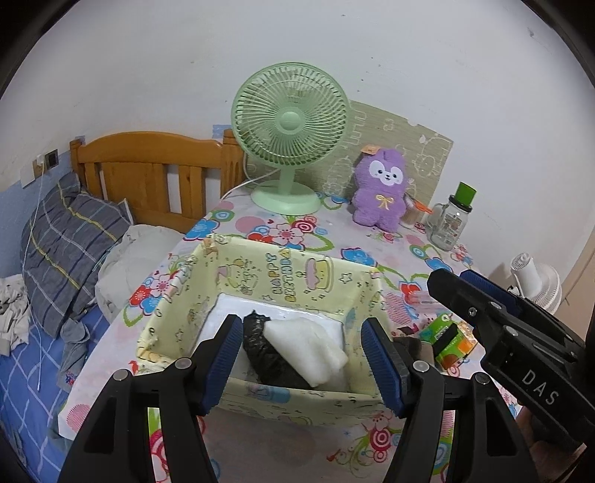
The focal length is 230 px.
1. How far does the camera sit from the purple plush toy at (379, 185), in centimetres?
about 49.6 centimetres
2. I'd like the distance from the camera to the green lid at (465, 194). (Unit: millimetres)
about 443 millimetres
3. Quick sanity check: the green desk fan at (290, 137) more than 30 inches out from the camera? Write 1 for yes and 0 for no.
0
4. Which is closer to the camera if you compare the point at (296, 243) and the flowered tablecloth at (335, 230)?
the point at (296, 243)
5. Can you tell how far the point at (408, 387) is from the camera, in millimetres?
about 66 millimetres
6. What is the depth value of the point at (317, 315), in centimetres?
about 28.6 centimetres
